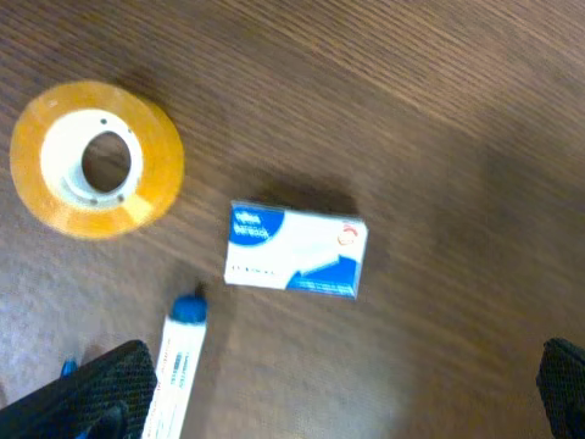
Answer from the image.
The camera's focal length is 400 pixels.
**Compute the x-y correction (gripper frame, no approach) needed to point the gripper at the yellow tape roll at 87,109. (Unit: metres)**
0.093 metres left, then 0.047 metres up

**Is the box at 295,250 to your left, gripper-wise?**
Yes

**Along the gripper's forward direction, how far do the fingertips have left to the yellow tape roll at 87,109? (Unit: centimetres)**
7.1 centimetres

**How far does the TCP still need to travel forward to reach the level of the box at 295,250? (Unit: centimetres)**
6.1 centimetres

